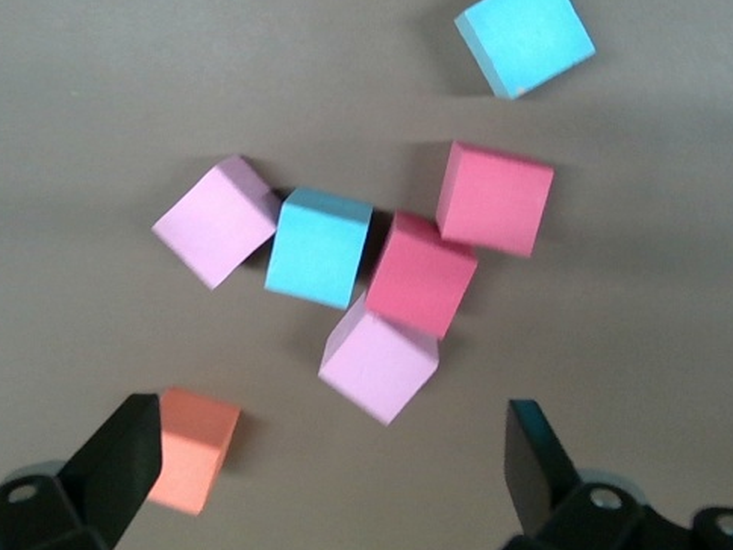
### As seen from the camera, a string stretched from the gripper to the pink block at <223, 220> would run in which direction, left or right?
Left.

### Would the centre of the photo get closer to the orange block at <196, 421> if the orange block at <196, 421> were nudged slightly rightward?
Yes.

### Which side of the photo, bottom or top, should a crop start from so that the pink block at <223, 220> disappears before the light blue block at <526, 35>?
Bottom.

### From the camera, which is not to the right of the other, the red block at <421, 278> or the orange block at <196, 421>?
The orange block.

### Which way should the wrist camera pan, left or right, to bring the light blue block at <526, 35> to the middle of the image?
Right.

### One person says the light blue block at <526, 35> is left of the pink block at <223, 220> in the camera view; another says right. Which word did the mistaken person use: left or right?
Left.

